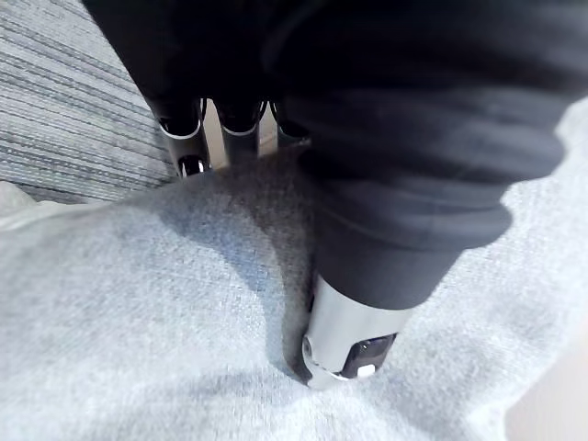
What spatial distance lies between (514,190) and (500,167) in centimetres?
5.6

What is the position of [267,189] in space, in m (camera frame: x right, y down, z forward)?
(-0.011, -0.013, 0.093)

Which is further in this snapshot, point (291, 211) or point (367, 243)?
point (291, 211)

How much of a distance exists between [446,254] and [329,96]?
1.83 inches

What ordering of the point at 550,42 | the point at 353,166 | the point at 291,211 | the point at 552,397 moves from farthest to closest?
the point at 552,397 > the point at 291,211 > the point at 353,166 > the point at 550,42

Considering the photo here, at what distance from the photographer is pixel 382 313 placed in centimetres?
8.1

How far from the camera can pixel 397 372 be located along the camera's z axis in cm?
10.2

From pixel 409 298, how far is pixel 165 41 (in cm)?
9.2

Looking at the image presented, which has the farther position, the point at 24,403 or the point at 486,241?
the point at 24,403

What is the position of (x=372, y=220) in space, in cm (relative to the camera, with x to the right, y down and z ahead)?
(1.6, -0.2, 6.2)

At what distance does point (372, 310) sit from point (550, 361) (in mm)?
55

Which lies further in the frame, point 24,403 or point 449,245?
point 24,403

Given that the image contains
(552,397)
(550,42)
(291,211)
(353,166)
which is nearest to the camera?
(550,42)

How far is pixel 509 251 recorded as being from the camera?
92mm

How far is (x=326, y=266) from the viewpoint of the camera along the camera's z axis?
3.00 inches

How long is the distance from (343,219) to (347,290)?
0.081 feet

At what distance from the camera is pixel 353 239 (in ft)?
0.209

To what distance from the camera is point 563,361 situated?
145mm

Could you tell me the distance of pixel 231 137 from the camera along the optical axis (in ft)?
0.428

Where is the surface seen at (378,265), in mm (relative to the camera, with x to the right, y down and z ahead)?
(19, 9, 67)

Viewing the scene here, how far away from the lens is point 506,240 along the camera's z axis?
0.094 meters

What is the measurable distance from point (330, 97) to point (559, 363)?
18.6cm

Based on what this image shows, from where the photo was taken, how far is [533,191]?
0.098 meters
